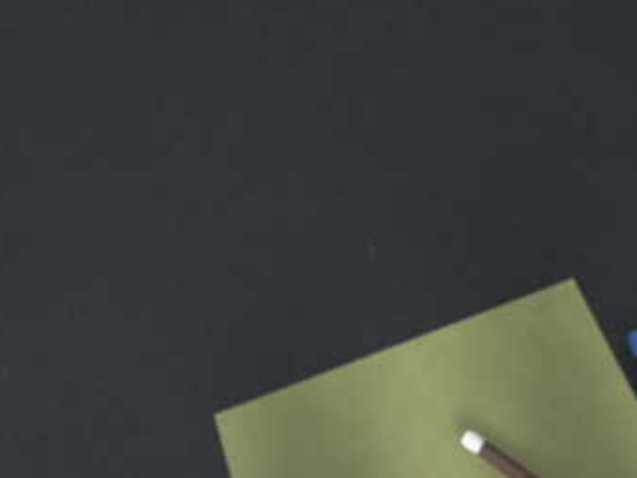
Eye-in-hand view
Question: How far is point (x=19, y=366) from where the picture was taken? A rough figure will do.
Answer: Approx. 590 mm.

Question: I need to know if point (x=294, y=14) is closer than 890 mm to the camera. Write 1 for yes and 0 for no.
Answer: 1

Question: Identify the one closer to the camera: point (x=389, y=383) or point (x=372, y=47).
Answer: Point (x=389, y=383).

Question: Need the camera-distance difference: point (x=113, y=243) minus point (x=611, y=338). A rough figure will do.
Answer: Approx. 104 mm.

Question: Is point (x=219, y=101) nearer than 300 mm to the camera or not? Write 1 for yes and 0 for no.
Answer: 0

